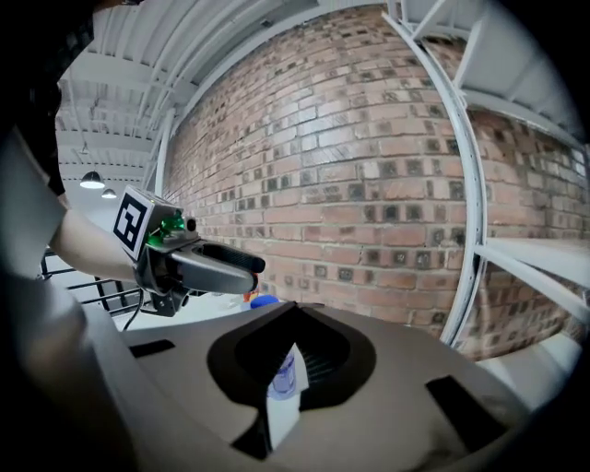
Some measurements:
Of the spot at pixel (303, 277) and the spot at pixel (217, 222), the one with the larger depth is the spot at pixel (217, 222).
Seen from the camera, the spot at pixel (357, 140) lies at a depth of 353 millimetres.
The vector from the spot at pixel (186, 162) to the spot at pixel (217, 222) has a length of 817 millimetres.
Between the spot at pixel (250, 167) and the spot at pixel (186, 162), the one lying at greater depth is the spot at pixel (186, 162).
